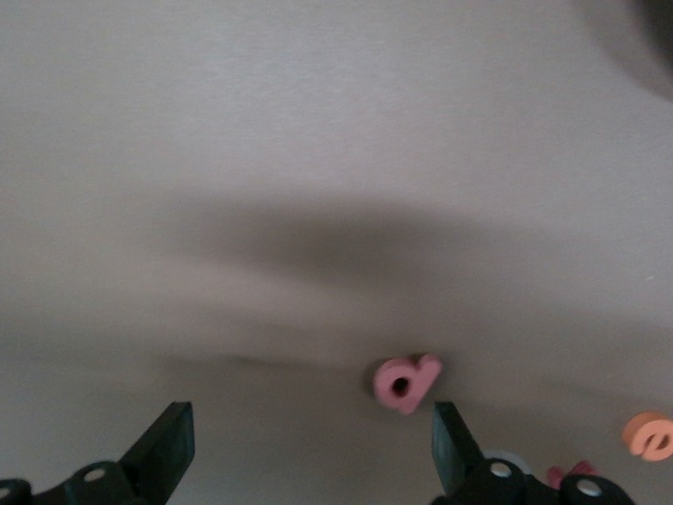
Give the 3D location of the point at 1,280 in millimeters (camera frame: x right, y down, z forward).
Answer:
(-163, 11, 194)

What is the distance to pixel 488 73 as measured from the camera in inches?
7.00

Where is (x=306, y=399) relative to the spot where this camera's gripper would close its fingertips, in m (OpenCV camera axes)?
(-0.007, 0.012, 0.049)

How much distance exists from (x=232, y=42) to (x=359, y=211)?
3.58 inches

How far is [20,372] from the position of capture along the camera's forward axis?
0.674 feet

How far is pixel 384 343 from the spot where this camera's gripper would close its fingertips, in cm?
5.7

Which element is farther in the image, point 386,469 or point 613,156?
point 386,469

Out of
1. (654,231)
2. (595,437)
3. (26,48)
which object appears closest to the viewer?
(26,48)

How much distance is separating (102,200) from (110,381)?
0.093m

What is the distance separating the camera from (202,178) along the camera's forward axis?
0.186 metres

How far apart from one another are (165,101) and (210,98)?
2.0 centimetres

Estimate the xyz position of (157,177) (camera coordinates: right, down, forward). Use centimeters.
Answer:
(-8.3, -3.6, 18.5)

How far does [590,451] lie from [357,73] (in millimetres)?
234

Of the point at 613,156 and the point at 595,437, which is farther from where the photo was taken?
the point at 595,437

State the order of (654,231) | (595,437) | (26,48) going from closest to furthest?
(26,48)
(654,231)
(595,437)

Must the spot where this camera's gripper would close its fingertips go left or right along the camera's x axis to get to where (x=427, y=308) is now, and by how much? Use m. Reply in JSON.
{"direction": "right", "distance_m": 0.054}

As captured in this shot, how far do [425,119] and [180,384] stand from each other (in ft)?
0.582

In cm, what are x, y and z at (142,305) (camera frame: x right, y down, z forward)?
(-9.7, 2.4, 19.9)

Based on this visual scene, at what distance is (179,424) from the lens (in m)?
0.137

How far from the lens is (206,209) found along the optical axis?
18.9cm

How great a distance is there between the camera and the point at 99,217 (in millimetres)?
189

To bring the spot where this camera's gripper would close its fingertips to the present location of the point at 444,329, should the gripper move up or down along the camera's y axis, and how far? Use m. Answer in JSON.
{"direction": "up", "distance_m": 0.026}

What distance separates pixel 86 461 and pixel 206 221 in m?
0.150

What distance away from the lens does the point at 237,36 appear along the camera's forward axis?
0.565 feet

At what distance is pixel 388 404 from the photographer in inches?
8.17

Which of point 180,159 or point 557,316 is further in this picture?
point 557,316

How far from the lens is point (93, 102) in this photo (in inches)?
6.97
